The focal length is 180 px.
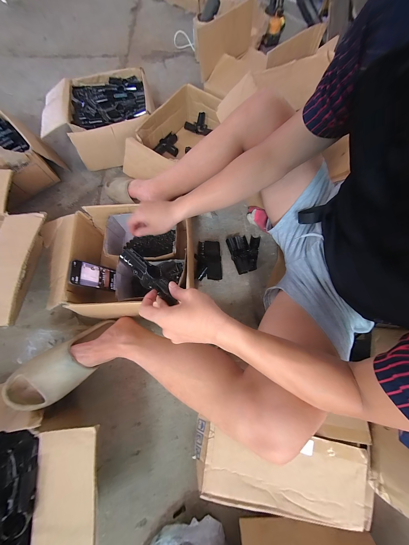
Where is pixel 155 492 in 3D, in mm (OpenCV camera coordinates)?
(-117, 524, 436)

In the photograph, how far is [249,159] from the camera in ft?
1.205

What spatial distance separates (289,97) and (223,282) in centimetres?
62.4

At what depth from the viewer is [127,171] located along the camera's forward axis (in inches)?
27.56

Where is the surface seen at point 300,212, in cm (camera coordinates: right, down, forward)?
(24.0, -15.0, 45.6)

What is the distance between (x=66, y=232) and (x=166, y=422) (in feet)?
1.920

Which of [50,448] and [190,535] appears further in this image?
[190,535]

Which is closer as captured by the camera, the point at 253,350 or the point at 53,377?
the point at 253,350

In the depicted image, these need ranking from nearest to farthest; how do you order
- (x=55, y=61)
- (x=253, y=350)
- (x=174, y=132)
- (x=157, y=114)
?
(x=253, y=350), (x=157, y=114), (x=174, y=132), (x=55, y=61)

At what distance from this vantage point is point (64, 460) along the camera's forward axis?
0.334m

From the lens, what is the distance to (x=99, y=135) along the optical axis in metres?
0.684

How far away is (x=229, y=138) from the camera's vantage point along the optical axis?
18.10 inches

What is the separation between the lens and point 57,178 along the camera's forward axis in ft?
2.415

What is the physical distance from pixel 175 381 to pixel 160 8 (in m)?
2.147

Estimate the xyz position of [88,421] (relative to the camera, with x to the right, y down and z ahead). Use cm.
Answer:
(-30.0, 38.3, 47.1)

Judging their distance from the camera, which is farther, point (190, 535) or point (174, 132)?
point (174, 132)

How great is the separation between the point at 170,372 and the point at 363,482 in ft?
1.409

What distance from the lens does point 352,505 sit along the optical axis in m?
0.348

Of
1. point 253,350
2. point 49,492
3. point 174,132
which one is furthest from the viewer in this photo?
point 174,132

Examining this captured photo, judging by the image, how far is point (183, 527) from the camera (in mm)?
402

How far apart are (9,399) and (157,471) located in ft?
1.213

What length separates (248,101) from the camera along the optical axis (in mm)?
418

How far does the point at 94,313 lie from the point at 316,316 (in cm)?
53.6
